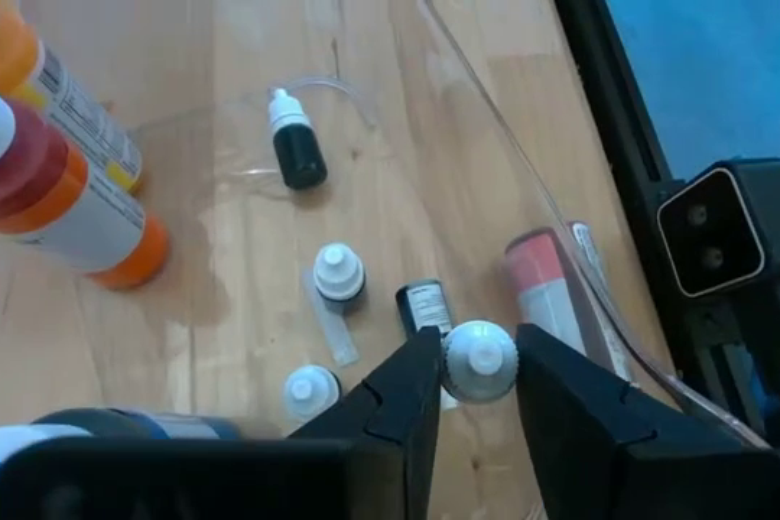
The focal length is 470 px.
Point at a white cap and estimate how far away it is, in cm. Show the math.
Position in the image: (480, 348)
Opposite edges: (480, 321), (480, 402)
Span in the image = 402 - 321 = 81 px
Physical span: about 1.6 cm
Depth = focal length * physical span / span in the image = 470 * 1.6 / 81 = 9.3 cm
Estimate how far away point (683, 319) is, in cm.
20.6
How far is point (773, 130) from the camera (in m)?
1.238
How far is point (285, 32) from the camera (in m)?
0.253
